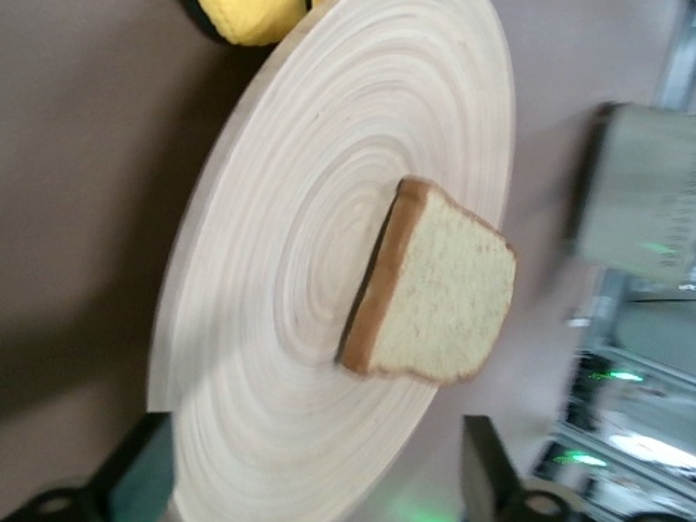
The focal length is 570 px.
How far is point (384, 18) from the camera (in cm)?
23.2
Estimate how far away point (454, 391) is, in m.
0.600
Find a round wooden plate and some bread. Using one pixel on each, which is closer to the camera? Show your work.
Round wooden plate: at (388, 86), depth ≈ 26.9 cm
Bread: at (434, 298), depth ≈ 35.0 cm
Depths: 26.9 < 35.0
Closer to the camera: round wooden plate
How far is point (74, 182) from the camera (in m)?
0.174
